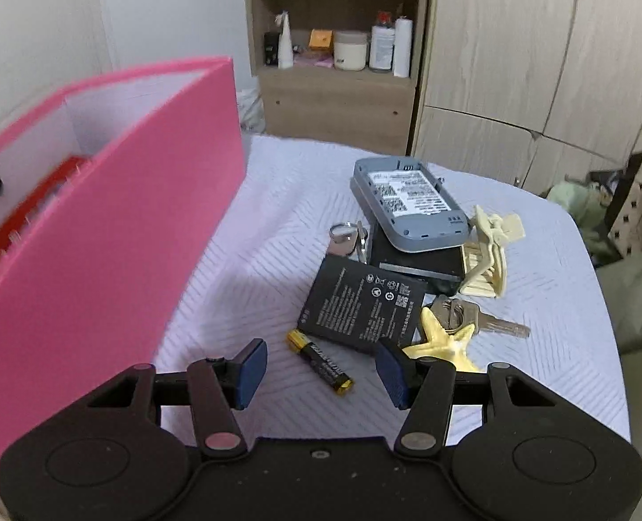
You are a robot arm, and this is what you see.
| d(the surface at (430,231), the surface at (317,127)) (cm) | 86.2 |
| front-most of the surface at (327,236), the surface at (430,231) | surface at (430,231) |
| the surface at (317,127) depth value (cm) | 96.1 |
| farther from lens, the surface at (68,163) or the surface at (307,86) | surface at (307,86) |
| depth at the surface at (303,343) (cm) | 17.1 |
| sensor-to-surface at (582,294) distance (cm) | 20.5 |
